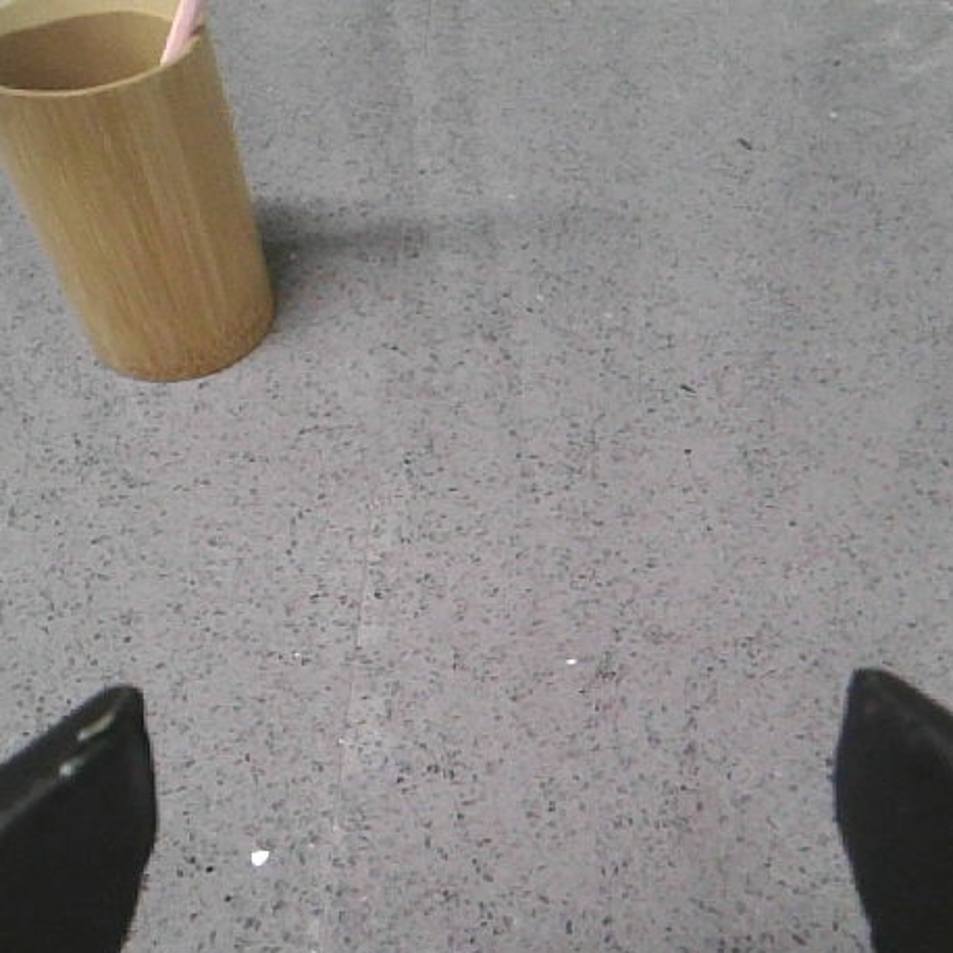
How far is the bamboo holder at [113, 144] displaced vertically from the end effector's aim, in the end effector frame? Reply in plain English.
5.4 cm up in the wrist view.
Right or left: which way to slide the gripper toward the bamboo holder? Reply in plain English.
Left, I think.
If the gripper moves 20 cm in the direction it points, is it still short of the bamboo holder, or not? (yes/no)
yes
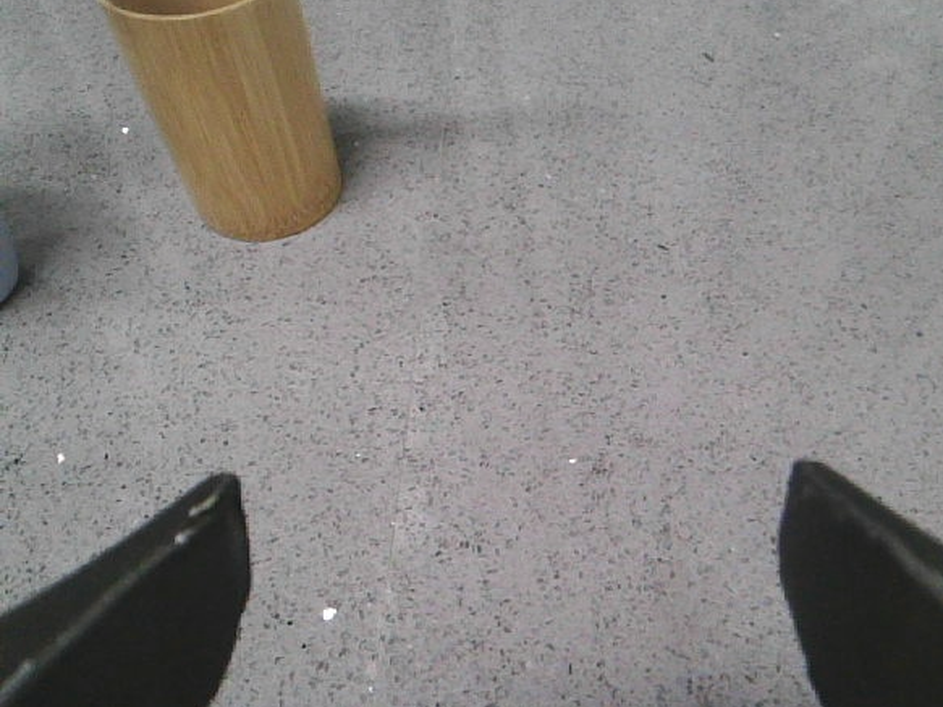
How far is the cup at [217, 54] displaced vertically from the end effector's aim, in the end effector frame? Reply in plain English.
5.3 cm up in the wrist view.
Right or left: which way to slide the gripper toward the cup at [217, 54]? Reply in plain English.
Left, I think.
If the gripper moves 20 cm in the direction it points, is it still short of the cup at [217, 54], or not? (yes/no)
yes
